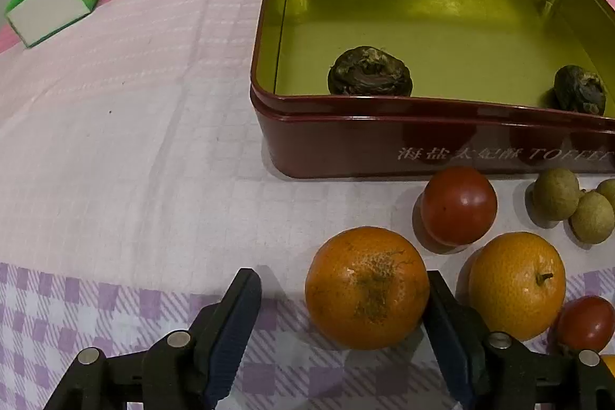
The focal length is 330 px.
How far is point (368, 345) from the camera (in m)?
0.093
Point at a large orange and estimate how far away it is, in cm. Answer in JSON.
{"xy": [367, 287], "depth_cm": 9.2}
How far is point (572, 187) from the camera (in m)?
0.118
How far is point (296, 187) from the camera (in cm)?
14.0
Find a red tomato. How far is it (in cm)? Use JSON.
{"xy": [458, 208], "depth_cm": 11.1}
